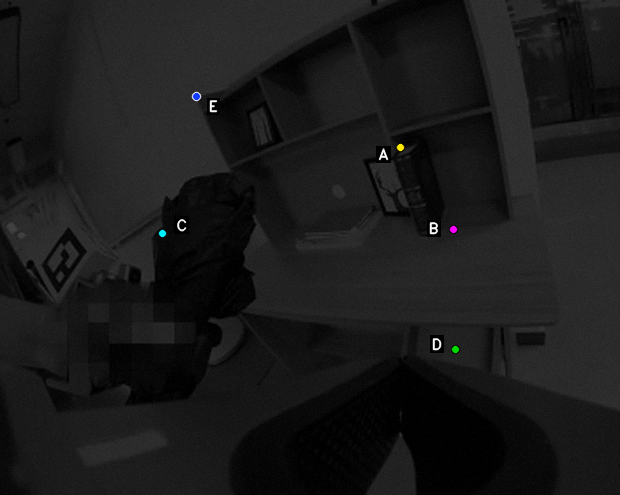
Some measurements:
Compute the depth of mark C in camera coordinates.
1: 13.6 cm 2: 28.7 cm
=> 2
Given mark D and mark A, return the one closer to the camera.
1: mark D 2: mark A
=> 1
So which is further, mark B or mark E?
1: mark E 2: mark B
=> 1
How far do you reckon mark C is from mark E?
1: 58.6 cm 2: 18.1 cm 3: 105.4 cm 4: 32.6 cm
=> 3
